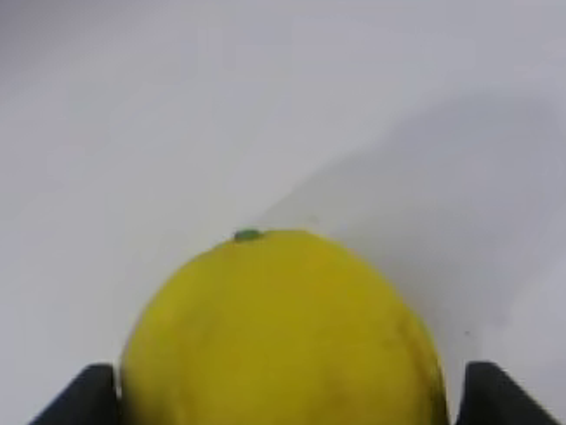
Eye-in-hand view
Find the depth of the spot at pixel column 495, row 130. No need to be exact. 155 millimeters
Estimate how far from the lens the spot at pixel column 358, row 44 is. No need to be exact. 154 millimeters
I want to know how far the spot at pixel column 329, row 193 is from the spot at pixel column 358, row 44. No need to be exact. 27 millimeters
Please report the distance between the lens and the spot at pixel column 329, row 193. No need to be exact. 155 millimeters
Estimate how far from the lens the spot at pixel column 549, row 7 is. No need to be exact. 154 millimeters
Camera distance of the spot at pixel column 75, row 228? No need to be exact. 155 millimeters
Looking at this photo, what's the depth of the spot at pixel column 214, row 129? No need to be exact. 154 millimeters
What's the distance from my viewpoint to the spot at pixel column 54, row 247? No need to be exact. 155 millimeters
